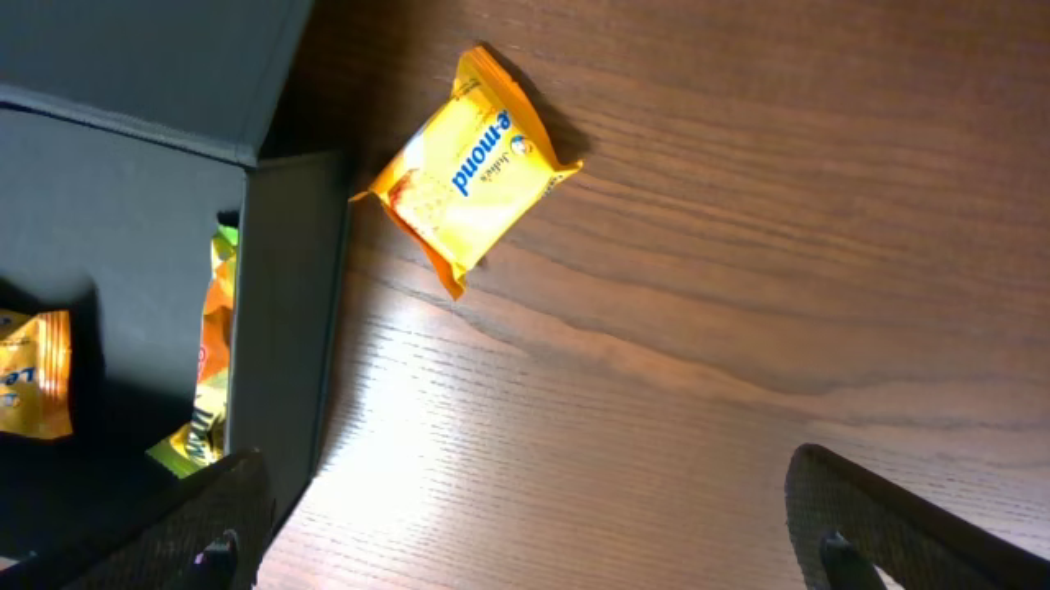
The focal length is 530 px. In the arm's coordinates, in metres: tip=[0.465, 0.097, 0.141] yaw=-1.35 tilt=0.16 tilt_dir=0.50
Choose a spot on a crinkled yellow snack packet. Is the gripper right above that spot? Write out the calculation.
Crinkled yellow snack packet: pixel (35, 335)
Spot straight below the gripper: (536, 280)
Error right in the image ≈ -0.222 m
Error up in the image ≈ -0.023 m
Image right, in the arm's axes = (cos(yaw), sin(yaw)) = (cos(-1.35), sin(-1.35)) = (0.219, -0.976)
Image up, in the arm's axes = (-sin(yaw), cos(yaw)) = (0.976, 0.219)
Move = error right × image right + error up × image up = -0.222 × (0.219, -0.976) + (-0.023) × (0.976, 0.219) = (-0.071, 0.212) m
New position = tip + move = (0.465, 0.097) + (-0.071, 0.212) = (0.394, 0.309) m
Distance to move = √((-0.071)² + 0.212²) = 0.224 m
Lined up (within 0.02 m)? 0.224 ≥ 0.02, so no
